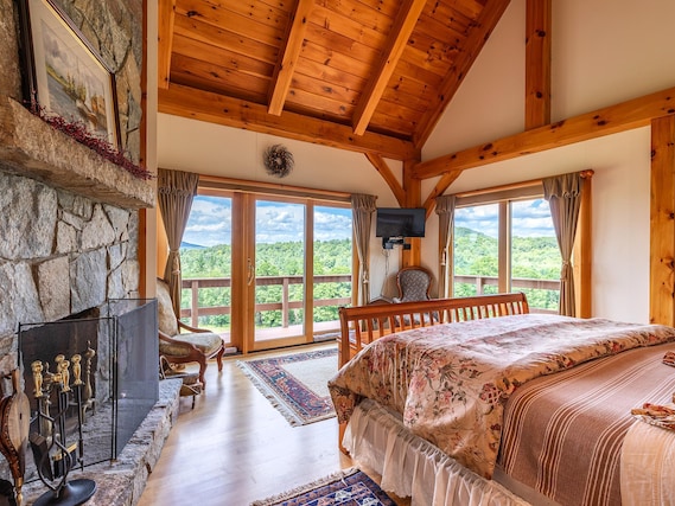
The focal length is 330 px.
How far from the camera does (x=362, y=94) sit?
4.37 meters

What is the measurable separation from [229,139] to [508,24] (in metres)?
3.64

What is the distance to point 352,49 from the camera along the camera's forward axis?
154 inches

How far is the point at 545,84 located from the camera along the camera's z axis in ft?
12.0

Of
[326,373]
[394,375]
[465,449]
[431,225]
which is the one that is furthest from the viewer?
[431,225]

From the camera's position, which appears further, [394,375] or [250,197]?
[250,197]

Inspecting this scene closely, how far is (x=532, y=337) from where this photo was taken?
1.75m

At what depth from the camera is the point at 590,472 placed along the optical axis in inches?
37.6

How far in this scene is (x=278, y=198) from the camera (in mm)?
4172

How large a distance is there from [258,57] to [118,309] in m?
3.08

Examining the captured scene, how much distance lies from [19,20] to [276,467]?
92.7 inches

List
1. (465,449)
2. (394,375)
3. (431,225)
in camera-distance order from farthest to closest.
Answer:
(431,225)
(394,375)
(465,449)

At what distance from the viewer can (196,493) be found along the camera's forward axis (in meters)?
1.70

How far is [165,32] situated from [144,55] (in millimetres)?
862

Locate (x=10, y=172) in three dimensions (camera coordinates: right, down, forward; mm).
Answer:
(-1126, -277, 1111)

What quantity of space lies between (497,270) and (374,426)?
10.3 ft

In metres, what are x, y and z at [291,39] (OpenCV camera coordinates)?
(-0.48, -2.21, 3.40)

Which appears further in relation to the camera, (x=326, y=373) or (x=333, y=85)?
(x=333, y=85)

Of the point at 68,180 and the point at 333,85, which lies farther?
the point at 333,85

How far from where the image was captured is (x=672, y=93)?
2.76 meters

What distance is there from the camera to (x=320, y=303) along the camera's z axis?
4653 millimetres

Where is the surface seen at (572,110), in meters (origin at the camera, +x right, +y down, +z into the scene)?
(2.46, -1.49, 3.49)

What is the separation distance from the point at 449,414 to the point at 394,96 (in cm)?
434
